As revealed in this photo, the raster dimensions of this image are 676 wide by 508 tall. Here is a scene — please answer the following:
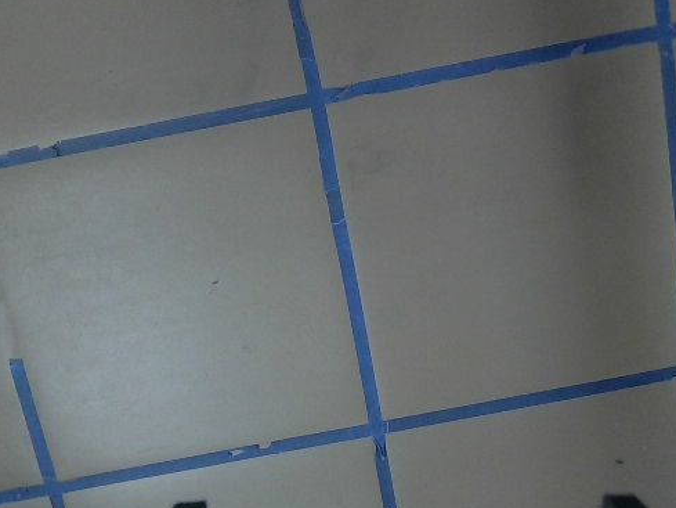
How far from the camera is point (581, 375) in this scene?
18.39 inches

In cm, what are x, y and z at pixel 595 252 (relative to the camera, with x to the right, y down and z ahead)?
(18.3, -0.1, 45.3)

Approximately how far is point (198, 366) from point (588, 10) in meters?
0.363

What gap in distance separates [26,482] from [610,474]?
17.32 inches

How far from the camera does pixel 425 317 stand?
460mm

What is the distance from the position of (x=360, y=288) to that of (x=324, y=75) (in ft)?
0.484

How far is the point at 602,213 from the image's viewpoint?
44.9cm

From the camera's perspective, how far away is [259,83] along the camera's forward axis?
0.437 meters

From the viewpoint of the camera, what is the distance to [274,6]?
429mm

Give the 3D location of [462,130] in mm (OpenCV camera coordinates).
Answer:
(85, -84, 441)

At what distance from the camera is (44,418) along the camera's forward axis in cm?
47.1

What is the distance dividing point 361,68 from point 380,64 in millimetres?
13

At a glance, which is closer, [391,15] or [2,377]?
[391,15]

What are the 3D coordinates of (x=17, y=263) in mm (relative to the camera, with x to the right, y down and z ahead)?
(-224, 7, 455)

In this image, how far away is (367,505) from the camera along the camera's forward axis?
482 mm

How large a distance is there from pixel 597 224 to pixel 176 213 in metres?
0.295

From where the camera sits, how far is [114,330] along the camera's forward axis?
461 mm

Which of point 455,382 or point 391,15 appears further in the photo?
point 455,382

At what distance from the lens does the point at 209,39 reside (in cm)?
43.3

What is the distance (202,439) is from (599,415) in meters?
0.296

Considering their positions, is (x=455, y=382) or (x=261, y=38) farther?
(x=455, y=382)
